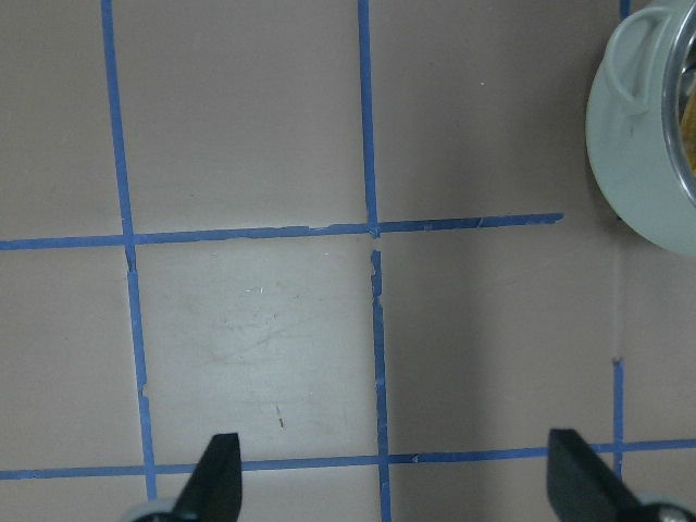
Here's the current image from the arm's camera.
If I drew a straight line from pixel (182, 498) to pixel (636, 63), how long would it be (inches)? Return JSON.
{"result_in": 16.0}
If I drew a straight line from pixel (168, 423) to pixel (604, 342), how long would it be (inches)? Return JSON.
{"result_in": 17.4}
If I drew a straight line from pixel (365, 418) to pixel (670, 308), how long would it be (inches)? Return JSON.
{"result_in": 12.6}
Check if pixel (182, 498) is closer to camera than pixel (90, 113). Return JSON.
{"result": true}
